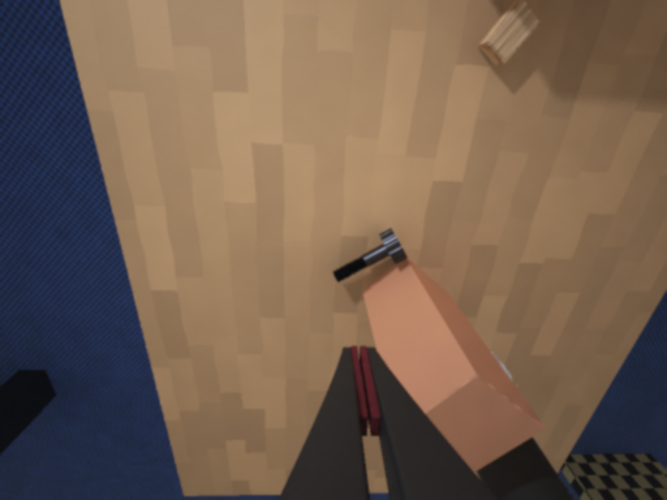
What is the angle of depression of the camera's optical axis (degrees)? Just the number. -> 66
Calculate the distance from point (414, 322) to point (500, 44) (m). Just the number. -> 0.191
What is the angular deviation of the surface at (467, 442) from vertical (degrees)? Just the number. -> 90
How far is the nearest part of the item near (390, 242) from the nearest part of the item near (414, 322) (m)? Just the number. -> 0.005
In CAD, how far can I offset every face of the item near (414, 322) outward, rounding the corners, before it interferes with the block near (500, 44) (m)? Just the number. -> 0.155
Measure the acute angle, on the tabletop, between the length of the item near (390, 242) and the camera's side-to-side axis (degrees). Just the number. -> 30
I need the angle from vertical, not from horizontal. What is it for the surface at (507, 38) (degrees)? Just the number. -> 90
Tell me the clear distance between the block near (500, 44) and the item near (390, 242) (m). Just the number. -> 0.135
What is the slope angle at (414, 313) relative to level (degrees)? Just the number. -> 90
